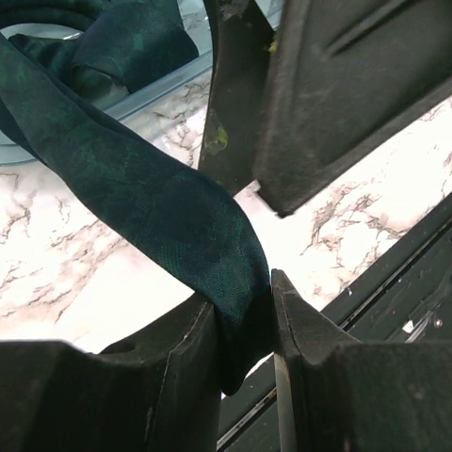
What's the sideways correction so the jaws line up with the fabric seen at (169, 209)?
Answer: Left by 1 inch.
